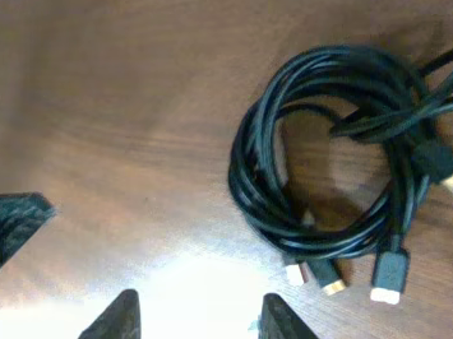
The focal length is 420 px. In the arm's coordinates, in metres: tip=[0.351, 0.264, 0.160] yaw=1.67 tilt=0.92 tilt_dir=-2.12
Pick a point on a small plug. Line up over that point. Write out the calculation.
Small plug: pixel (389, 275)
Where the gripper would land: (441, 246)
Error right in the image ≈ -0.018 m
Error up in the image ≈ -0.014 m
Image right, in the arm's axes = (cos(yaw), sin(yaw)) = (cos(1.67), sin(1.67)) = (-0.099, 0.995)
Image up, in the arm's axes = (-sin(yaw), cos(yaw)) = (-0.995, -0.099)
Move = error right * image right + error up * image up = -0.018 * (-0.099, 0.995) + (-0.014) * (-0.995, -0.099) = (0.016, -0.017) m
Target = tip + move = (0.351, 0.264) + (0.016, -0.017) = (0.367, 0.247) m
Distance to move = sqrt(0.016^2 + (-0.017)^2) = 0.023 m
Lined up to begin with (within 0.02 m)? 0.023 >= 0.02, so no
